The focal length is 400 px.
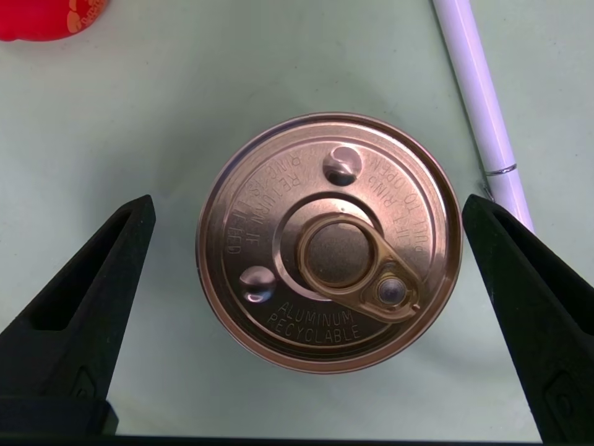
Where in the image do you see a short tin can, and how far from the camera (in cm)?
(330, 242), 10.4 cm

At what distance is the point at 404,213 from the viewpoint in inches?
4.16

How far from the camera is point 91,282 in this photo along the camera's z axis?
0.280 feet

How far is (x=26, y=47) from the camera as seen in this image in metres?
0.12

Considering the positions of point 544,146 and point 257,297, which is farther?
point 544,146

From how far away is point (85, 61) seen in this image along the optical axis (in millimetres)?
121

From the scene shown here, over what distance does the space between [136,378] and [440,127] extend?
13.6cm

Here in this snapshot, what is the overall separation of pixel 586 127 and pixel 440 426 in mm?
119

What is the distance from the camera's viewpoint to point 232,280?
0.11m

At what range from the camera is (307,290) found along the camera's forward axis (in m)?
0.11

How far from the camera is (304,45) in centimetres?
12.8

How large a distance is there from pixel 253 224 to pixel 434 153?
2.80 inches

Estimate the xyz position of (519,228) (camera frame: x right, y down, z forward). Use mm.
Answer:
(54, 1, 101)

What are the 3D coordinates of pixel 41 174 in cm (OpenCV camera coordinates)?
(-8.3, -1.6, 12.4)

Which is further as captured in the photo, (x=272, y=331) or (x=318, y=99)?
(x=318, y=99)

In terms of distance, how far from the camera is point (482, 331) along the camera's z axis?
0.15 metres

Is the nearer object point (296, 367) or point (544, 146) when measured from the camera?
point (296, 367)

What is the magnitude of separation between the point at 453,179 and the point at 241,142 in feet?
0.24
